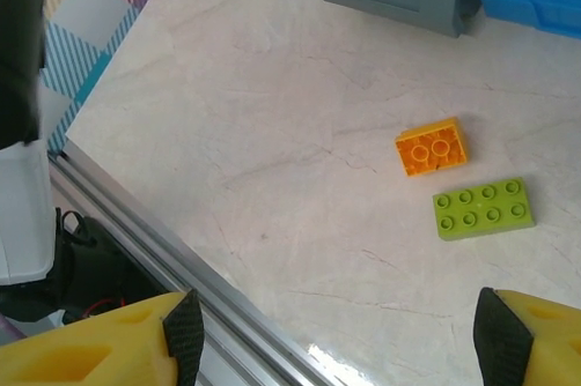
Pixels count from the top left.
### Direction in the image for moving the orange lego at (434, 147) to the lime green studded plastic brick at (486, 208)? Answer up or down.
Down

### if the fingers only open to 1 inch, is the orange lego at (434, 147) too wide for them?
Yes

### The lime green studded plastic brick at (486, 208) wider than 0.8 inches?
Yes

